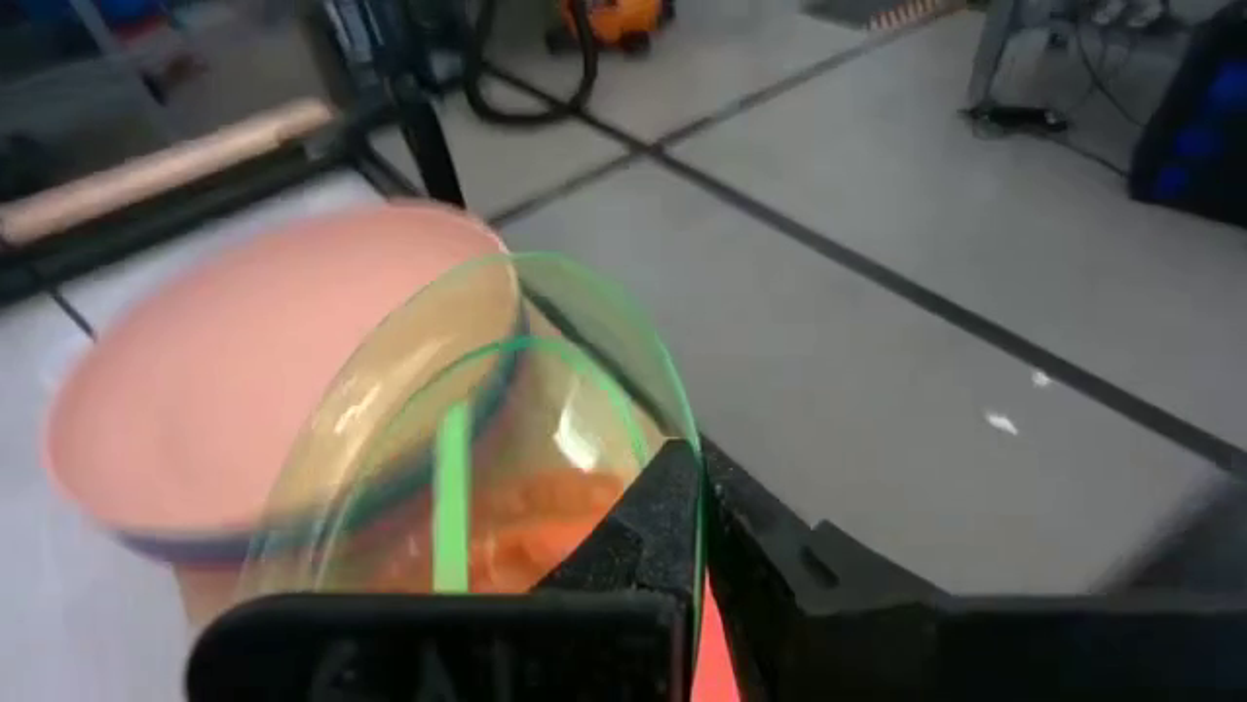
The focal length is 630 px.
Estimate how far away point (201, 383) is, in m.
0.255
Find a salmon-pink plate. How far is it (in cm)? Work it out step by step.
Location: (188, 398)
Opposite edges: (91, 513), (453, 211)
Size in pixels = sqrt((453 - 91)^2 + (513 - 211)^2) = 471 px
Actual size ≈ 17.8 cm
Distance from the camera = focal length * actual size / size in pixels = 630 * 17.8 / 471 = 23.8 cm
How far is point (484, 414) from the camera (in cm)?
16.8
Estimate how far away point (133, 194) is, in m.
0.502
